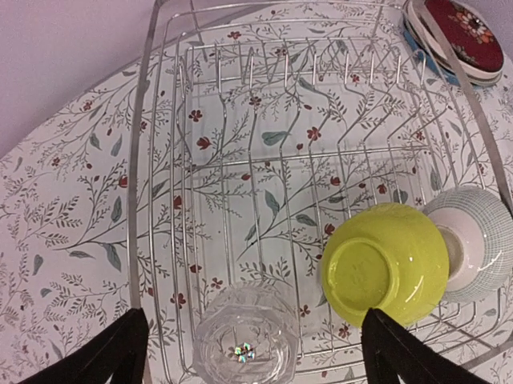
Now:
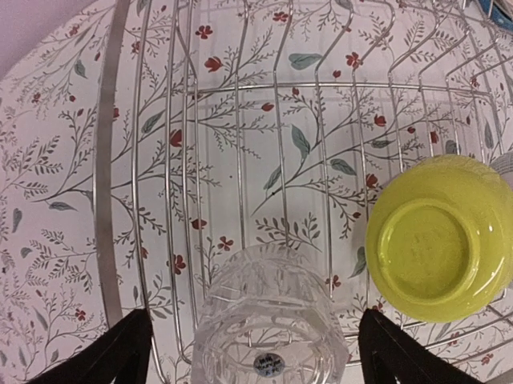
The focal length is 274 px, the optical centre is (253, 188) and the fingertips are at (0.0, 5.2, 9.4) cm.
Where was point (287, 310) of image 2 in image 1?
[255, 312]
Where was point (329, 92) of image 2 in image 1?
[293, 162]
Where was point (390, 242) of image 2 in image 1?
[336, 272]
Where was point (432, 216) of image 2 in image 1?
[364, 250]
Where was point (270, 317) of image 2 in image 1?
[244, 317]
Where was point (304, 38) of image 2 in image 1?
[273, 119]
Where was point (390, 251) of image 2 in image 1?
[336, 278]
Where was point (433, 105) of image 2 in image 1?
[381, 162]
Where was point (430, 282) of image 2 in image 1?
[367, 297]
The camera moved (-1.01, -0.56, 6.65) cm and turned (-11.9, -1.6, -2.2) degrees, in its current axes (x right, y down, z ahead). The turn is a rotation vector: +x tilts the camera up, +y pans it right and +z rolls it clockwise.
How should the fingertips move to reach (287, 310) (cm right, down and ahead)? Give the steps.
Match in image 1: (255, 312)
Lens distortion: small
Without the rotation = (255, 312) rotated by (11.9, 1.6, 2.2) degrees = (259, 249)
Parallax in y = 249 - 310 = -61 px
Pixels from centre = 249 - 188 = 61 px
Depth = (focal length × move down - pixels from centre × move ahead) / parallax = (274 × (-0.56) - 61 × 6.65) / (-61) = (-153.44 - 405.65) / (-61) = -559.09 / (-61) = 9.2 cm
Right of the camera ≈ 1.2 cm
Down from the camera ≈ 4.4 cm
Offset = (right, down, depth) - fingertips = (1.2, 4.4, 9.2) - (0.0, 5.2, 9.4) = (1.2, -0.8, -0.2) cm
Between the fingers? yes
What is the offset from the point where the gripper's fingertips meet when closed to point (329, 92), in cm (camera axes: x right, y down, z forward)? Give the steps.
Match in image 1: (293, 162)
Lens distortion: too large to triangulate
Estimated depth ≈ 21.7 cm
Right of the camera ≈ 6.4 cm
Down from the camera ≈ -8.2 cm
Offset = (right, down, depth) - fingertips = (6.4, -8.2, 21.7) - (0.0, 5.2, 9.4) = (6.4, -13.4, 12.3) cm
Between the fingers? no
